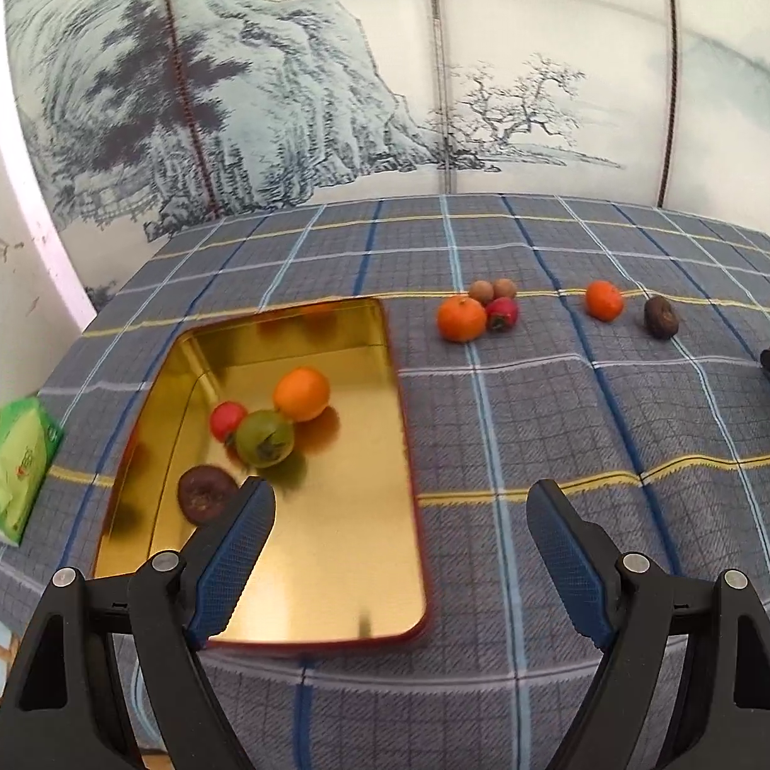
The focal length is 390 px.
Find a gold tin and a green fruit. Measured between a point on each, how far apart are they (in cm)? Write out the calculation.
Gold tin: at (348, 575), depth ≈ 19.0 cm
Green fruit: at (264, 438), depth ≈ 22.6 cm
Gap in the image plane ≈ 8.9 cm
Depth gap = 22.6 − 19.0 = 3.6 cm
Distance = √(gap in the image plane² + depth gap²) = √(8.9² + 3.6²) = 9.6 cm
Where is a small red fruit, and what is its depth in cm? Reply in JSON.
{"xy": [226, 419], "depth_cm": 24.4}
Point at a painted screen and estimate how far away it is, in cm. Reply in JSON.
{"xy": [398, 77], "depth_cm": 56.4}
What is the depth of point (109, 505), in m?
0.169
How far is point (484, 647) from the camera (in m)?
0.154
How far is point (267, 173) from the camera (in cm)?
67.7
